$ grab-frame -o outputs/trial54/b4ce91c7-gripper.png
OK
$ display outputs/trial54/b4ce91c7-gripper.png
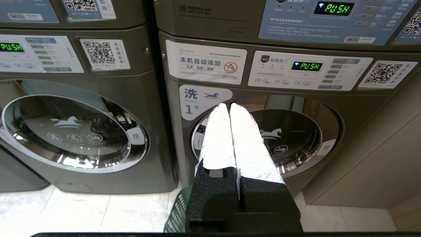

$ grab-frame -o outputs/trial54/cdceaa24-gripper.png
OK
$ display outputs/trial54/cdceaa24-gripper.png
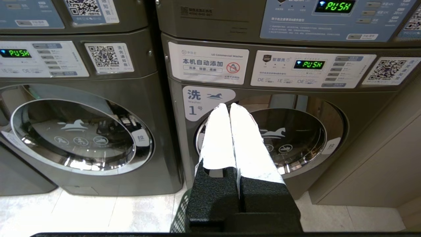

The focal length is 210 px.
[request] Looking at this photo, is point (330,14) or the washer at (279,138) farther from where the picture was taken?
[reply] washer at (279,138)
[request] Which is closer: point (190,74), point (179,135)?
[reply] point (190,74)
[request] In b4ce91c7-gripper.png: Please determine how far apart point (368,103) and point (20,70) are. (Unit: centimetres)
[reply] 96.3
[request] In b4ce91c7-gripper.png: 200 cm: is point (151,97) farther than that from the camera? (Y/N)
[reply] N
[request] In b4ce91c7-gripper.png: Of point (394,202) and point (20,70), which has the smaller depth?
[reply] point (20,70)
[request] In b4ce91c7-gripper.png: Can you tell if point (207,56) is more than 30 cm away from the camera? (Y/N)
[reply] Y
